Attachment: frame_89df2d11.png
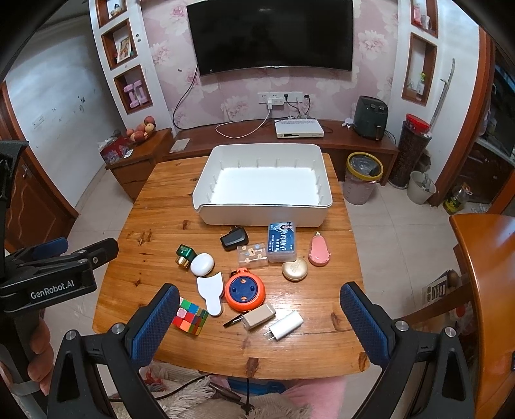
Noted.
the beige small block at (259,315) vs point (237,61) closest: the beige small block at (259,315)
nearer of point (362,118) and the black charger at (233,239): the black charger at (233,239)
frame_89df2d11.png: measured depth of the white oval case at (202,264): 400 millimetres
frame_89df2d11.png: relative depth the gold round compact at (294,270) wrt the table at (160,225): -116 millimetres
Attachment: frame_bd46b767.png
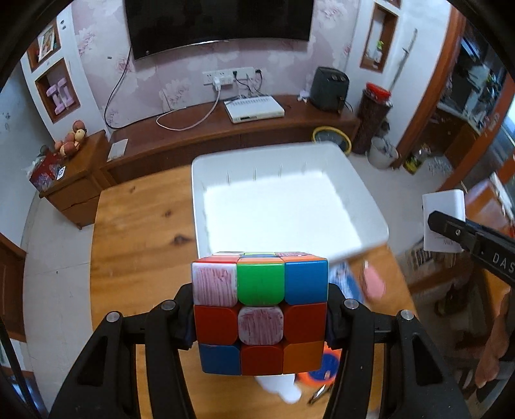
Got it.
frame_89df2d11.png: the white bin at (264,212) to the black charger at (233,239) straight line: 87 millimetres
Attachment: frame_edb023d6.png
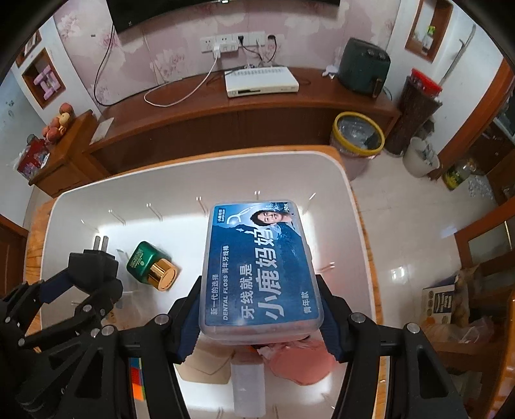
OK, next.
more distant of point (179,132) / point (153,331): point (179,132)
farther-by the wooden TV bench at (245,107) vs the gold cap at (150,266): 548 millimetres
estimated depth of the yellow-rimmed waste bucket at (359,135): 771 millimetres
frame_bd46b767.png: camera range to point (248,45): 875 millimetres
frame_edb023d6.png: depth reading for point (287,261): 102 millimetres
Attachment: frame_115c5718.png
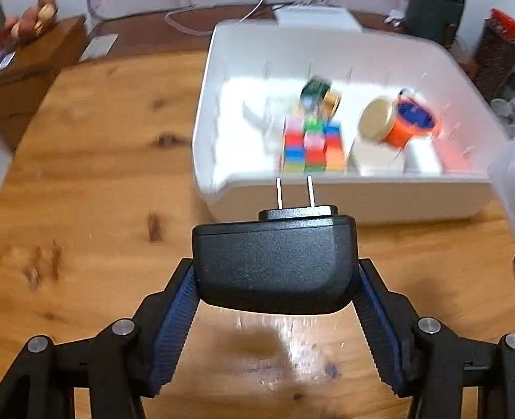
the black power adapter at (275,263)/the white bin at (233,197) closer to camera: the black power adapter
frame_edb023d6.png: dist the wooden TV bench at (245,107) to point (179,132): 324 millimetres
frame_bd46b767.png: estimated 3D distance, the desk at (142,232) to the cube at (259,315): 368 millimetres
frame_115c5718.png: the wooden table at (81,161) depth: 317 millimetres
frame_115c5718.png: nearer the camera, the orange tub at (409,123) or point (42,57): the orange tub at (409,123)
